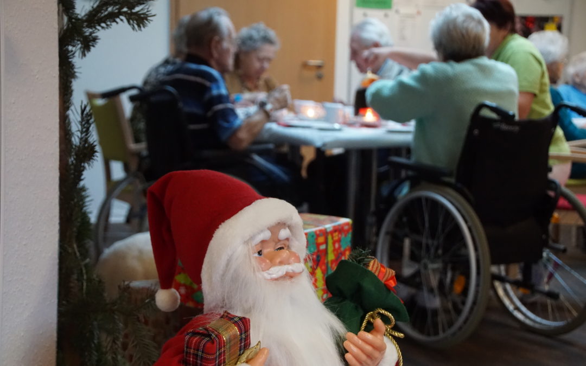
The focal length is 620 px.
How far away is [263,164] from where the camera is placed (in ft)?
7.72

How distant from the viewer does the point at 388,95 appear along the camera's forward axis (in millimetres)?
2070

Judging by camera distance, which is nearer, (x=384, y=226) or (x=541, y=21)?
(x=384, y=226)

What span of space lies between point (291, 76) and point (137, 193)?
81.0 inches

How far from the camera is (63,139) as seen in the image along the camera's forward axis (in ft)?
3.58

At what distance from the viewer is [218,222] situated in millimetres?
905

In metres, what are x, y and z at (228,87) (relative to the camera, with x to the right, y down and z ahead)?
(-0.38, -0.57, 3.65)

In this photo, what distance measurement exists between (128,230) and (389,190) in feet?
7.04

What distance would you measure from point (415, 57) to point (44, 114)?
1810 millimetres

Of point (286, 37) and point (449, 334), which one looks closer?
point (449, 334)

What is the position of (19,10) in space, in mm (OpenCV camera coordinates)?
(-396, -251, 897)

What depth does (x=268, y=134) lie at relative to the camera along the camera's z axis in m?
2.58

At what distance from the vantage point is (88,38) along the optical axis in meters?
1.08

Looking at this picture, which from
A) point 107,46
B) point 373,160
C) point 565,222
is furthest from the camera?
point 107,46

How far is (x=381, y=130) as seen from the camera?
2424 millimetres

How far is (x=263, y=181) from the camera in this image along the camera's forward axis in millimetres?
2340

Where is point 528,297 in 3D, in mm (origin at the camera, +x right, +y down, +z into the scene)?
(943, 458, 2477)

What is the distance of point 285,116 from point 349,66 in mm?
1967

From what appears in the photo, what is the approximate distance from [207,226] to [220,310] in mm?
125

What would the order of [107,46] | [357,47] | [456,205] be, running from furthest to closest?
[107,46], [357,47], [456,205]

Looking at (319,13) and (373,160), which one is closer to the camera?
(373,160)

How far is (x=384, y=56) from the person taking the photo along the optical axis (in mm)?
2555

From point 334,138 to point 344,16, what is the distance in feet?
9.07
